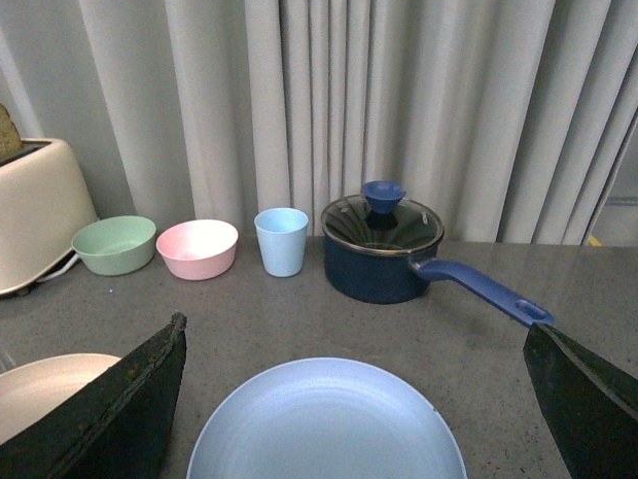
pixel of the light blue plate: (x=328, y=423)
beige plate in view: yes
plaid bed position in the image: no plaid bed visible
